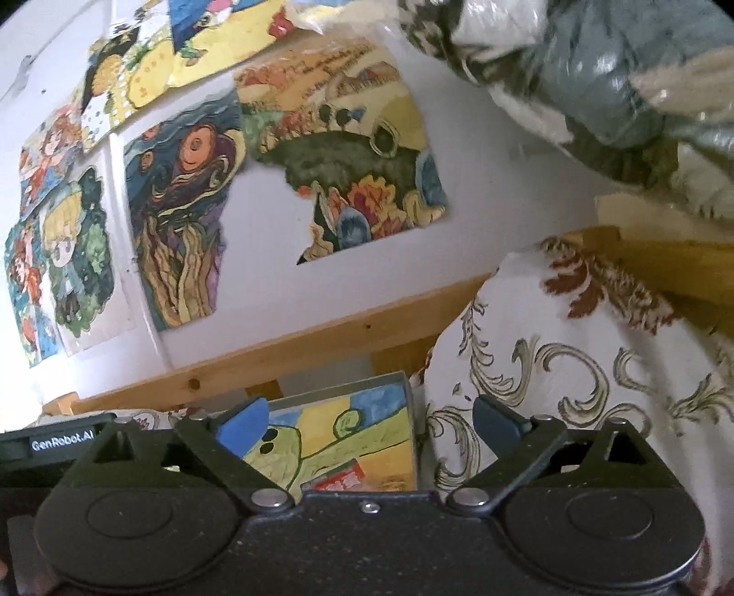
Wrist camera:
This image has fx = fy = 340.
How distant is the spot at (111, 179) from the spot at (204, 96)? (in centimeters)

about 24.0 centimeters

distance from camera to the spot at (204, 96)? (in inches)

about 17.7 inches

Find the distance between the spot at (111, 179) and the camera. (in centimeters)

about 47.4 centimeters

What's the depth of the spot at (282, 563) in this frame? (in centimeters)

about 4.0 centimeters

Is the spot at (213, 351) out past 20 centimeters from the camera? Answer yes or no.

yes

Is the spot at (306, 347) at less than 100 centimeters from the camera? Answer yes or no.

yes

